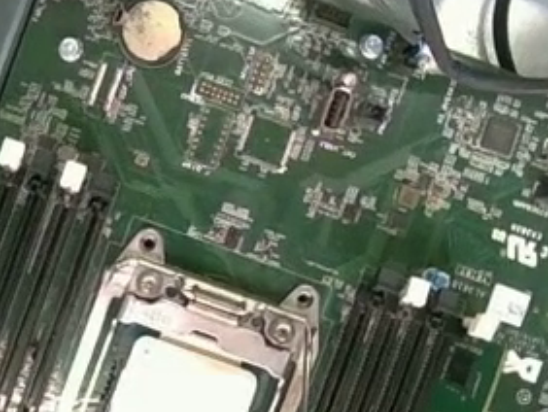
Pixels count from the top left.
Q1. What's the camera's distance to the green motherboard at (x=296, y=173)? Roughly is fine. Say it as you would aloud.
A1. two hundred sixty-two millimetres

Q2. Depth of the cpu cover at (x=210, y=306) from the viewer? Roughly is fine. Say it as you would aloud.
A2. two hundred fifty-one millimetres

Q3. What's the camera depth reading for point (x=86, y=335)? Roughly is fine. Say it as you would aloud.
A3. two hundred forty-nine millimetres

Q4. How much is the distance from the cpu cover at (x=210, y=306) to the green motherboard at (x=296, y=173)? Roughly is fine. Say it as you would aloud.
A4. fifty-three millimetres

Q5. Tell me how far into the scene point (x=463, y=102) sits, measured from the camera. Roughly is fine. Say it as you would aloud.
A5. two hundred seventy-two millimetres

